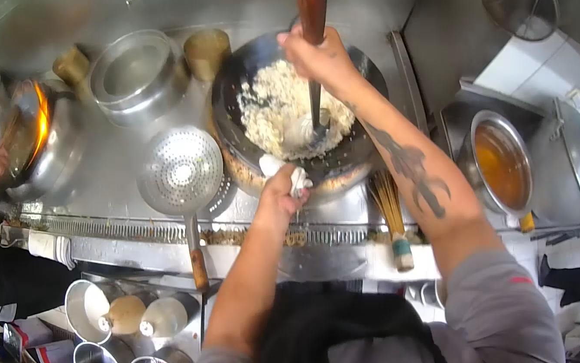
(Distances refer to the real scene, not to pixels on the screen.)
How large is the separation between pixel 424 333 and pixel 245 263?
0.28m

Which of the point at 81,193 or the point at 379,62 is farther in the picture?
the point at 379,62

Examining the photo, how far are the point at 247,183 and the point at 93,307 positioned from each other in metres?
0.57

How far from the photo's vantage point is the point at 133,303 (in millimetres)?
498

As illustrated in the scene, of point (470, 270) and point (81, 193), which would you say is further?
point (81, 193)

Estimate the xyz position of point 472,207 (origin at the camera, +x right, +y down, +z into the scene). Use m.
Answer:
(0.238, 0.028, 0.287)

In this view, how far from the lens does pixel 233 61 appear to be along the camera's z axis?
26.86 inches

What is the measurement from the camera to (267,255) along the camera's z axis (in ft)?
1.39

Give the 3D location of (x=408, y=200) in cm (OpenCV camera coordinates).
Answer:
(16.3, 2.3, 34.1)

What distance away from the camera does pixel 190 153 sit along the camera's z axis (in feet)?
2.43

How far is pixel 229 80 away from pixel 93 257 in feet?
2.16

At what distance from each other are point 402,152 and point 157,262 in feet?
2.17

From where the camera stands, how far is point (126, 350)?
0.55 m

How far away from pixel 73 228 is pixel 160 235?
361 millimetres

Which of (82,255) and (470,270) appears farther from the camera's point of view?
(82,255)

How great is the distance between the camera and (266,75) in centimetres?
72.8

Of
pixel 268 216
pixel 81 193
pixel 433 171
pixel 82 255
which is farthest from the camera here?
pixel 81 193

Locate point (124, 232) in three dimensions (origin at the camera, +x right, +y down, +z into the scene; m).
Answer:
(-0.520, 0.153, 0.719)

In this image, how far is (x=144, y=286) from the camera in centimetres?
62.7

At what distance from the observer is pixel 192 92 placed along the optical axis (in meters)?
0.88

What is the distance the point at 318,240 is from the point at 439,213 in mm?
475

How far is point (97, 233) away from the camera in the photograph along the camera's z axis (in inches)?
27.88

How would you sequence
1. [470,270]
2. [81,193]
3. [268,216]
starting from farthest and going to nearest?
[81,193]
[268,216]
[470,270]
